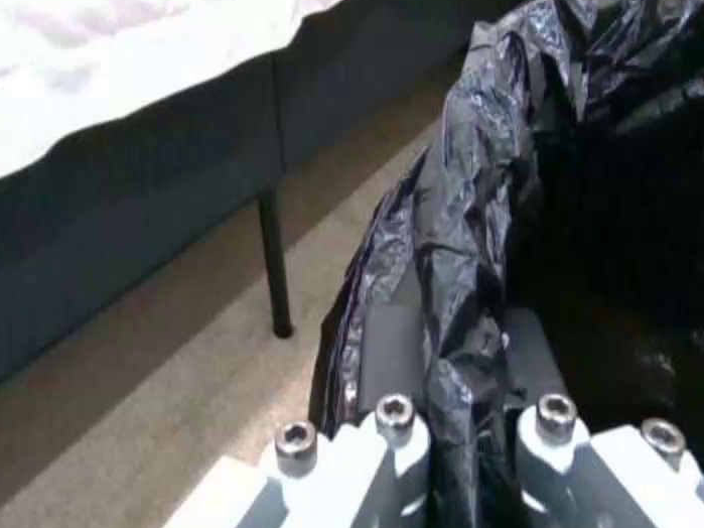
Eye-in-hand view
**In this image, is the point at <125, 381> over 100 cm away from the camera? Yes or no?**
no

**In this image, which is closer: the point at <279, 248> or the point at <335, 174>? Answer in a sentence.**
Out of the point at <279, 248> and the point at <335, 174>, closest to the camera is the point at <279, 248>.

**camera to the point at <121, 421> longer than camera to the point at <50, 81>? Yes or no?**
yes

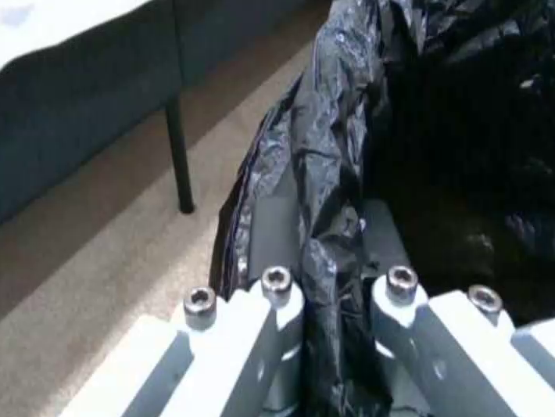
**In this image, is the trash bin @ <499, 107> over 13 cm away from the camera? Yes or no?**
yes

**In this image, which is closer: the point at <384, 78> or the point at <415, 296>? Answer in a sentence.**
Out of the point at <384, 78> and the point at <415, 296>, closest to the camera is the point at <415, 296>.

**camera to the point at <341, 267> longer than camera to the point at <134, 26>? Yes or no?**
no

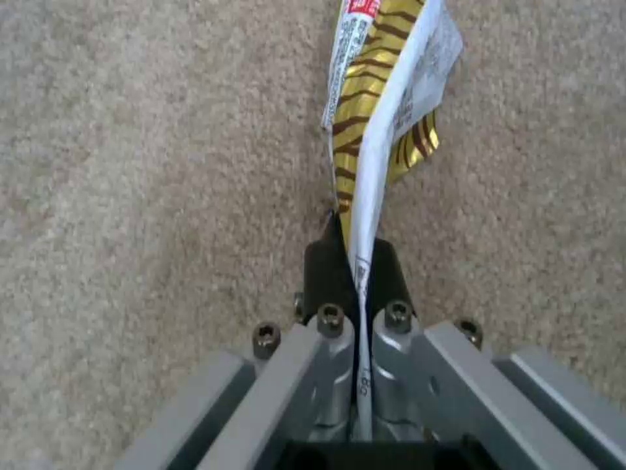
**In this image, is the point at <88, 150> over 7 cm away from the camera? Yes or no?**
yes

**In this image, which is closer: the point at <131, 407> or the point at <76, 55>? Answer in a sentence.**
Out of the point at <131, 407> and the point at <76, 55>, closest to the camera is the point at <131, 407>.

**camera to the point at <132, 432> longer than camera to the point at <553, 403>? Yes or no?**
yes

